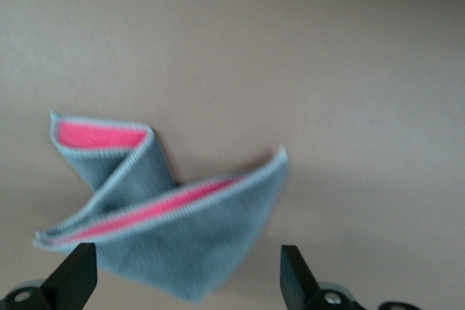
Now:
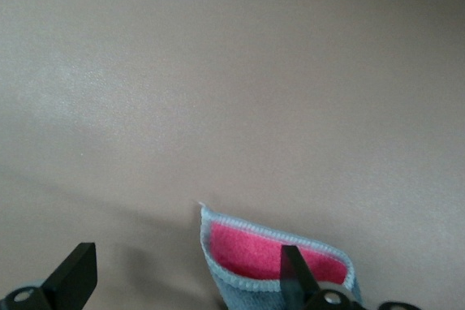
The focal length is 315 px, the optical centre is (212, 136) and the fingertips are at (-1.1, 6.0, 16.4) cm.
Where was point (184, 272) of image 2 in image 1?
[46, 156]
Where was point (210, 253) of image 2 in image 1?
[58, 140]
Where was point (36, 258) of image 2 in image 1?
out of view
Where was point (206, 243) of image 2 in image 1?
[55, 134]
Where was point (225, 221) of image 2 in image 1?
[69, 120]
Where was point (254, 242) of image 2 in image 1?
[91, 130]
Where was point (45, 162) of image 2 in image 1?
out of view
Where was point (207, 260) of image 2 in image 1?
[55, 144]
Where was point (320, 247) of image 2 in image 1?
[137, 126]
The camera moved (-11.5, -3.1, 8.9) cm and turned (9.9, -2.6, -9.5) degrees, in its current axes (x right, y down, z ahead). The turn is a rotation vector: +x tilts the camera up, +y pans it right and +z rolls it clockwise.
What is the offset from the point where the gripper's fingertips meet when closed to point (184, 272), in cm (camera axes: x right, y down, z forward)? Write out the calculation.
In image 1: (46, 156)
Lens distortion: small
Without the rotation = (46, 156) rotated by (-9.9, 2.6, 9.5) degrees = (55, 184)
Disparity in x = 55 - 184 = -129 px
Pixels from centre = 55 - 212 = -157 px
Depth = (focal length * move right - pixels from centre * move ahead) / disparity = (315 * (-11.5) - (-157) * 8.9) / (-129) = (-3622.5 - (-1397.3)) / (-129) = -2225.2 / (-129) = 17.2 cm
Right of the camera = (x - centre x) * depth / focal length = (184 - 212) * 17.2 / 315 = -1.5 cm
Down from the camera = (y - centre y) * depth / focal length = (272 - 136) * 17.2 / 315 = 7.4 cm
Offset = (right, down, depth) - fingertips = (-1.5, 7.4, 17.2) - (-1.1, 6.0, 16.4) = (-0.4, 1.4, 0.8) cm
Would the fingertips close on that exact spot? maybe
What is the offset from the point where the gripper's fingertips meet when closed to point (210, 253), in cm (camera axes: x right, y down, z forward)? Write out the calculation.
In image 1: (58, 140)
Lens distortion: small
Without the rotation = (58, 140) rotated by (-9.9, 2.6, 9.5) degrees = (71, 170)
Disparity in x = 71 - 210 = -139 px
Pixels from centre = 71 - 212 = -141 px
Depth = (focal length * move right - pixels from centre * move ahead) / disparity = (315 * (-11.5) - (-141) * 8.9) / (-139) = (-3622.5 - (-1254.9)) / (-139) = -2367.6 / (-139) = 17.0 cm
Right of the camera = (x - centre x) * depth / focal length = (210 - 212) * 17.0 / 315 = -0.1 cm
Down from the camera = (y - centre y) * depth / focal length = (253 - 136) * 17.0 / 315 = 6.3 cm
Offset = (right, down, depth) - fingertips = (-0.1, 6.3, 17.0) - (-1.1, 6.0, 16.4) = (1.0, 0.3, 0.6) cm
Would the fingertips close on that exact spot? maybe
